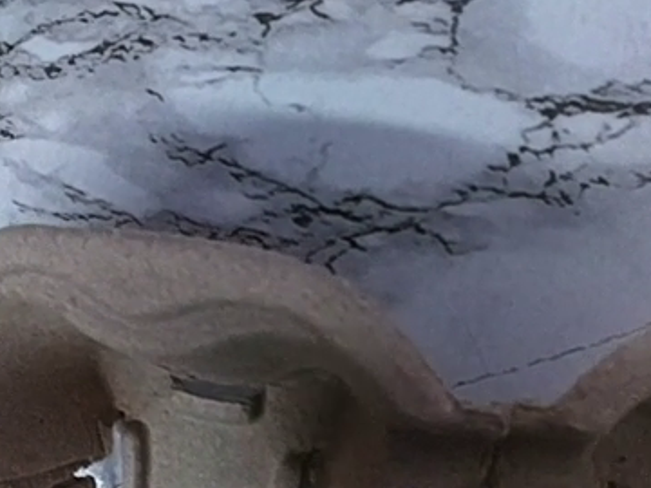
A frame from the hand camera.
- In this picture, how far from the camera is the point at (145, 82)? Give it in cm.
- 13.4 cm, roughly.
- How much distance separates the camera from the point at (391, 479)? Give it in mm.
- 87 mm or so.
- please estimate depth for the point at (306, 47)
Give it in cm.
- 12.8 cm, roughly.
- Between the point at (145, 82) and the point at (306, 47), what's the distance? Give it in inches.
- I'd say 1.5 in.
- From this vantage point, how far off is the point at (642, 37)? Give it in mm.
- 117 mm from the camera.
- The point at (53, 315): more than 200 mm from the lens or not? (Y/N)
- N
